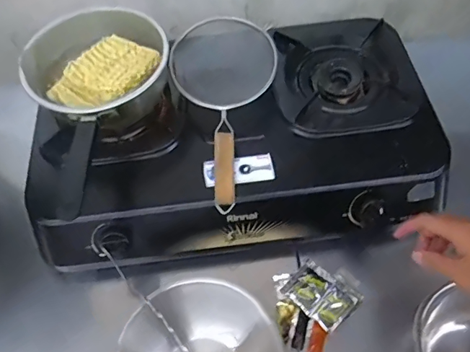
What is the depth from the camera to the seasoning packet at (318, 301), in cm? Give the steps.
Edges: (274, 275), (342, 322)
Actual size parallel to the image plane ≈ 11.2 cm
Size in pixels = sqrt((342 - 274)^2 + (322 - 275)^2) = 83 px
Focal length ≈ 440 px
Depth = focal length * actual size / size in pixels = 440 * 11.2 / 83 = 59.4 cm
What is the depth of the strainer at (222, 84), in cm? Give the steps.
Edges: (270, 35), (216, 207)
Actual size parallel to the image plane ≈ 25.7 cm
Size in pixels = sqrt((270 - 216)^2 + (207 - 35)^2) = 180 px
Depth = focal length * actual size / size in pixels = 440 * 25.7 / 180 = 62.8 cm
